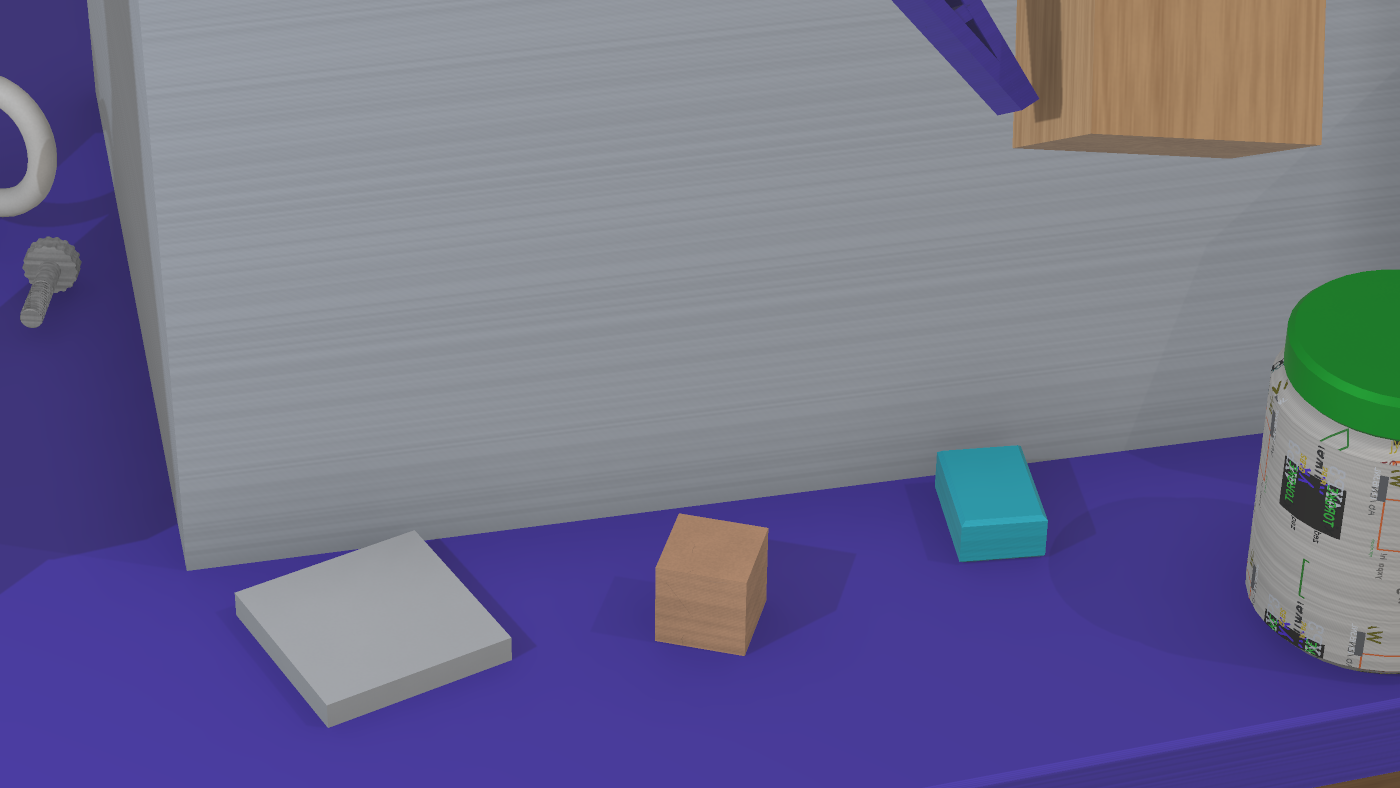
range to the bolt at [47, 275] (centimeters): 127
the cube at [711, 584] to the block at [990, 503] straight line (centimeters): 10
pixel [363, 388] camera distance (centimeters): 113
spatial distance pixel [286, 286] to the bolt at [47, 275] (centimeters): 19
